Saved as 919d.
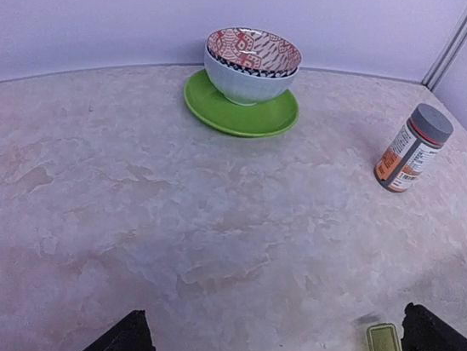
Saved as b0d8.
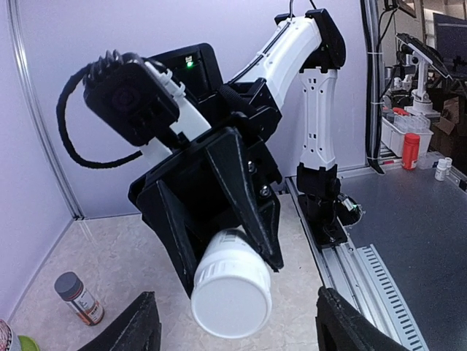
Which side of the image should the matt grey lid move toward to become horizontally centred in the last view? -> right
